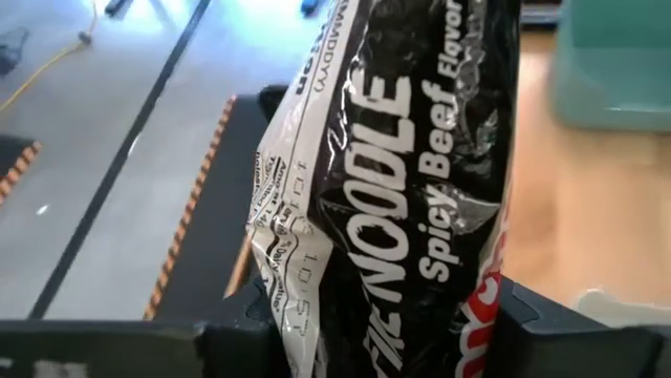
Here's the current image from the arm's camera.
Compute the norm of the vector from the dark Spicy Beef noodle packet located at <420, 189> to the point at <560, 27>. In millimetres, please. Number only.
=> 431
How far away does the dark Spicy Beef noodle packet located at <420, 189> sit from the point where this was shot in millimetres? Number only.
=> 55
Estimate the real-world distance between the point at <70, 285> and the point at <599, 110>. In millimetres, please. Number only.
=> 1771
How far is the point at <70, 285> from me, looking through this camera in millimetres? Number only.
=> 1375
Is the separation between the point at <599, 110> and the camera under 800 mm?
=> Yep
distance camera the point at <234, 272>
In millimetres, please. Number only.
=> 374
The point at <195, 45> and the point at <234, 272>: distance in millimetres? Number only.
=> 1955
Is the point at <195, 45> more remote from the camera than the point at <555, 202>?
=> Yep
